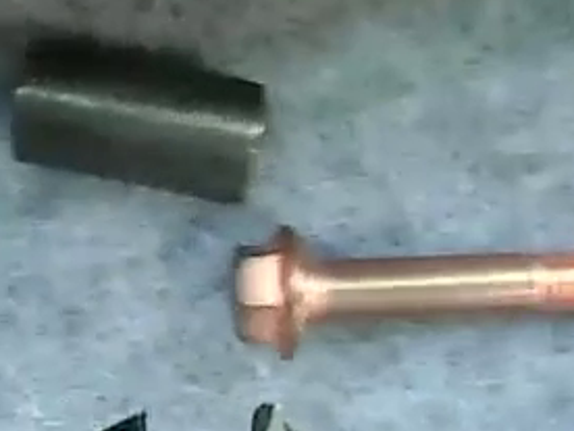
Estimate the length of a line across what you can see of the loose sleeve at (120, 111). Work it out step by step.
Physical size ≈ 3.5 cm
Endpoints: (12, 89), (263, 140)
Apparent size = √((263 - 12)² + (140 - 89)²) = 256 px
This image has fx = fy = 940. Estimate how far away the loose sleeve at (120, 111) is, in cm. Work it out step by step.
Depth = focal length · physical size / apparent size = 940 · 3.5 / 256 = 12.9 cm
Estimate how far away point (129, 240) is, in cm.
15.0
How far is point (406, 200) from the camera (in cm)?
14.6
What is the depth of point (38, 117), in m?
0.129
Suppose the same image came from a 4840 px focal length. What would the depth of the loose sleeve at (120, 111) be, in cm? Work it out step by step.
Depth = focal length · physical size / apparent size = 4840 · 3.5 / 256 = 66.2 cm
